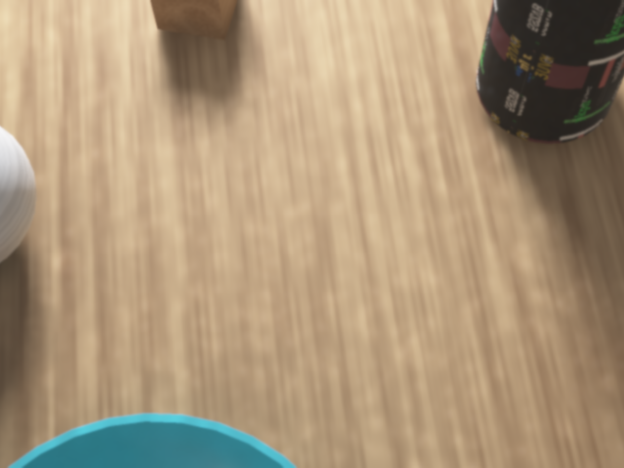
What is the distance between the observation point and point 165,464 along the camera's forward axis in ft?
1.24

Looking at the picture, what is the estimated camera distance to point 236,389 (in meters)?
0.41

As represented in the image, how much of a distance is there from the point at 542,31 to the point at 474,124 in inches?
3.17

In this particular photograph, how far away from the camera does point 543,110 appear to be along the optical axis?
16.67 inches

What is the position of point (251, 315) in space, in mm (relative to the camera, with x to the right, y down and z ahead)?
(-25, 33, 420)

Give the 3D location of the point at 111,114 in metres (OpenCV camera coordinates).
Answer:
(-0.090, -0.054, 0.463)

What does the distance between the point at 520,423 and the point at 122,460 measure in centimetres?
15.1

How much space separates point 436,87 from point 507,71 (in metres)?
0.06

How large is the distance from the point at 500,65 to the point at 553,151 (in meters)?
0.05

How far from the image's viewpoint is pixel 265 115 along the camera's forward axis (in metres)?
0.46

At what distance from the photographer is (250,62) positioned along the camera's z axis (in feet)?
1.55

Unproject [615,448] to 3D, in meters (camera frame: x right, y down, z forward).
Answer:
(0.115, 0.081, 0.394)

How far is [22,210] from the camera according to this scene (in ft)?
1.31

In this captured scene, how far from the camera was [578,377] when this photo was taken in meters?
0.41

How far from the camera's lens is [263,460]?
0.37 m

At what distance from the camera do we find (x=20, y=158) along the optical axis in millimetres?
403
